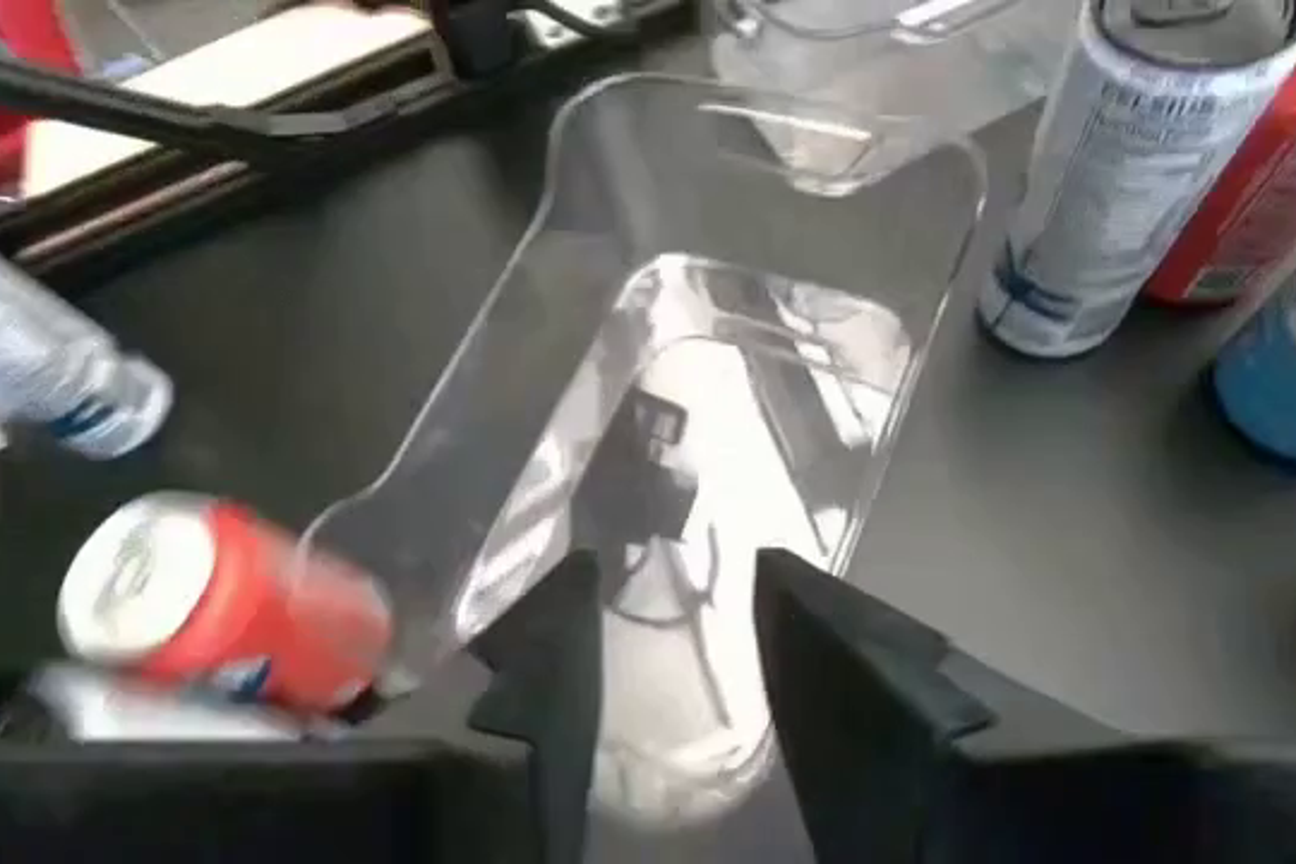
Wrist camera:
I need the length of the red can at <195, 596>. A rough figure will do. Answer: About 13 centimetres
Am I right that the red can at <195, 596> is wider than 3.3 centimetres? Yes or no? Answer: Yes
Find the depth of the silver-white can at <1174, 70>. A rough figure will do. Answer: About 21 centimetres
